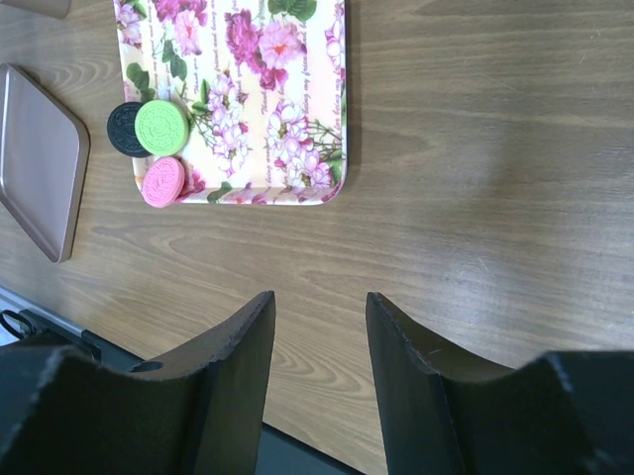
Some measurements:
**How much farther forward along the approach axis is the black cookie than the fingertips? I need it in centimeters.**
19.4

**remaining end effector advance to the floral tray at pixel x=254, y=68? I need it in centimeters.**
18.6

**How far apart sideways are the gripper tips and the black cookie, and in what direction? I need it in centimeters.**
16.8 to the left

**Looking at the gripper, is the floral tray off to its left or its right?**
left

